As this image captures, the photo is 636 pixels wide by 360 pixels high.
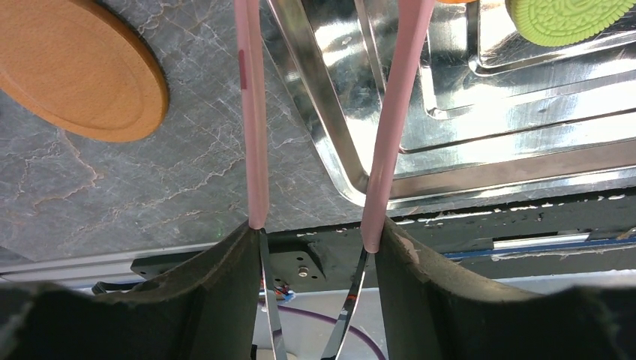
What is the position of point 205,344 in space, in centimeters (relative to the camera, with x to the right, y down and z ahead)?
(-2.3, 3.2, 6.4)

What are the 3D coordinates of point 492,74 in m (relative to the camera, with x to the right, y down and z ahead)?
(0.082, -0.051, 0.156)

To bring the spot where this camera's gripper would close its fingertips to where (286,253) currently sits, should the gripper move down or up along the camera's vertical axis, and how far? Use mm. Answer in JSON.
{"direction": "down", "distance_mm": 47}

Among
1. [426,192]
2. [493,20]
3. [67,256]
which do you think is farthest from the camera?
[67,256]

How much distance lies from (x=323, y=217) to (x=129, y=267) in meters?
0.25

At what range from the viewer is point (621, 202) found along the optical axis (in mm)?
223

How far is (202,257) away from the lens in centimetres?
9.6

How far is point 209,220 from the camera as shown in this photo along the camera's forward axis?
27.6 cm

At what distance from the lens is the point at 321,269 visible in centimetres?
31.8

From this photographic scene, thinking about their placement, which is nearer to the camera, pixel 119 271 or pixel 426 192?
pixel 426 192

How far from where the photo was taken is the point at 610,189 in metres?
0.21

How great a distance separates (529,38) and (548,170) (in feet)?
0.31

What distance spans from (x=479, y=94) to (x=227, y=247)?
14.2 centimetres

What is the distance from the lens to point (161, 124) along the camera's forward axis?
19.4 cm

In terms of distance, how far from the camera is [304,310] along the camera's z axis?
39.3 cm

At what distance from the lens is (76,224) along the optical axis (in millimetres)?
295

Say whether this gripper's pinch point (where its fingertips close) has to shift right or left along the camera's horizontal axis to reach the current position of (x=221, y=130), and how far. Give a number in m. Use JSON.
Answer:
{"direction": "left", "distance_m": 0.059}

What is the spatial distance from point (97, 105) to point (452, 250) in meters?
0.28

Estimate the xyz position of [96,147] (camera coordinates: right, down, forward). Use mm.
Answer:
(-150, -22, 213)

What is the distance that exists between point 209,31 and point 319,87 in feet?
0.19

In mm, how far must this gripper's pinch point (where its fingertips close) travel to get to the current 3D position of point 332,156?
54

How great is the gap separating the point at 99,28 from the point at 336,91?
0.366ft

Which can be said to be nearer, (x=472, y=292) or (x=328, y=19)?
(x=472, y=292)

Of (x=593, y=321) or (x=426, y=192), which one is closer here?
(x=593, y=321)

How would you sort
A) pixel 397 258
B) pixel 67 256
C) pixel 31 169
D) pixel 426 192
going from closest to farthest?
pixel 397 258 → pixel 426 192 → pixel 31 169 → pixel 67 256

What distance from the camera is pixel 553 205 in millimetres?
230

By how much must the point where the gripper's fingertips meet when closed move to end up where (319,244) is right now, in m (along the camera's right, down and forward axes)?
(-0.002, 0.039, 0.143)
